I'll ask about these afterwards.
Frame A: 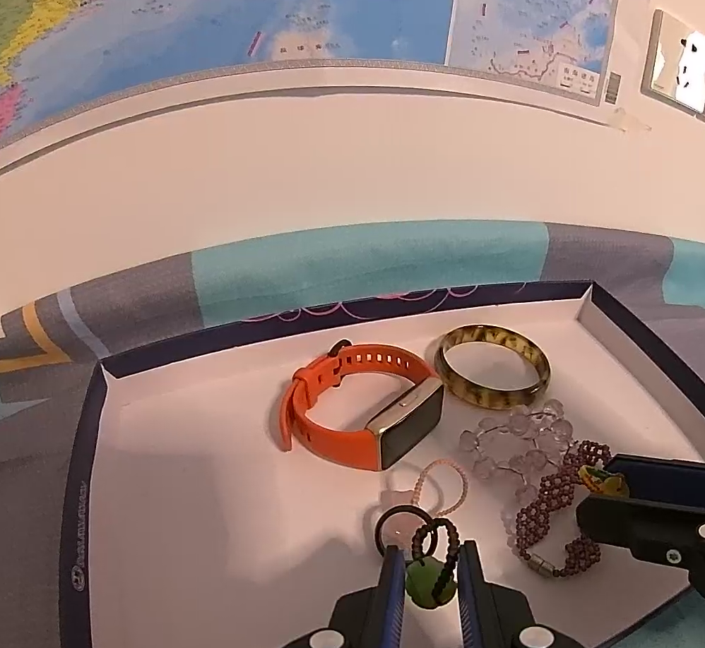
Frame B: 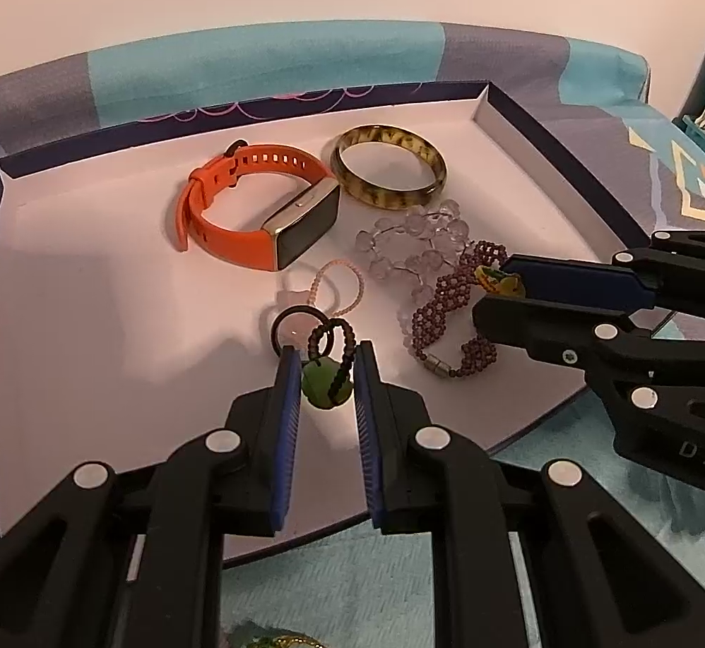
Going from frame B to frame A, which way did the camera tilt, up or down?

Up

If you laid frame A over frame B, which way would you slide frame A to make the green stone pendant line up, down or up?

Up

